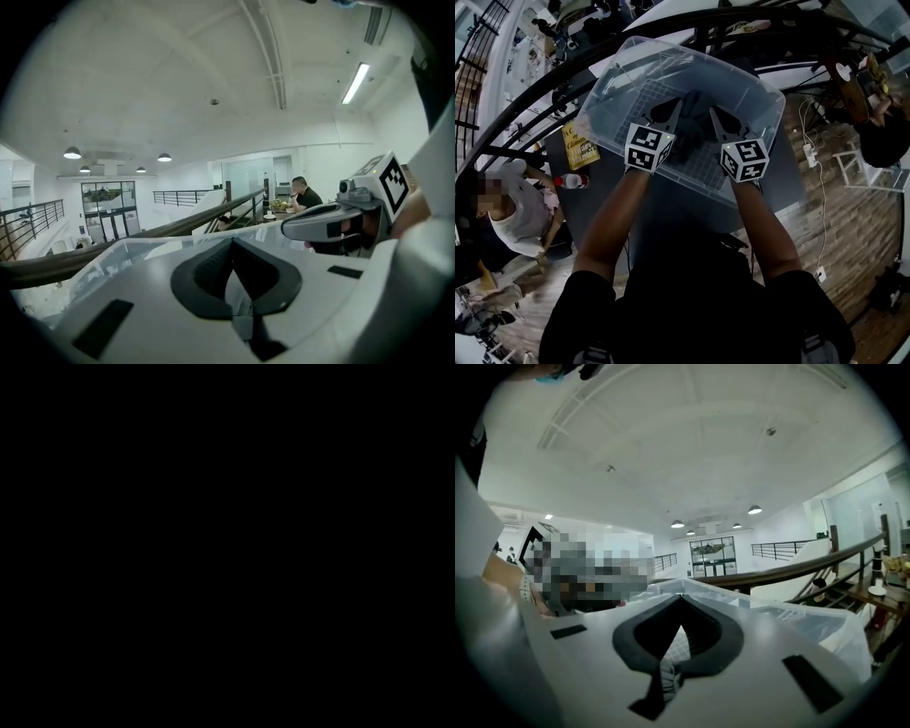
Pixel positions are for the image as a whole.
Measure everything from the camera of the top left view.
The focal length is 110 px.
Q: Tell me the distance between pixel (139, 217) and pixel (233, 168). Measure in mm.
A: Estimated: 6738mm.
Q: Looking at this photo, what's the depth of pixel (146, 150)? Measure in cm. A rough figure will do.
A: Looks like 445cm.
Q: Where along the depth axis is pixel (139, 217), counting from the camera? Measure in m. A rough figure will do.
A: Looks like 5.57m.
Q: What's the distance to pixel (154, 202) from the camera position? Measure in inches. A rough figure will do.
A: It's about 255in away.
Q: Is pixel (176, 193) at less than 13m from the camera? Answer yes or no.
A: yes
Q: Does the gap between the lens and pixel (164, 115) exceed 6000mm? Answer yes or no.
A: no
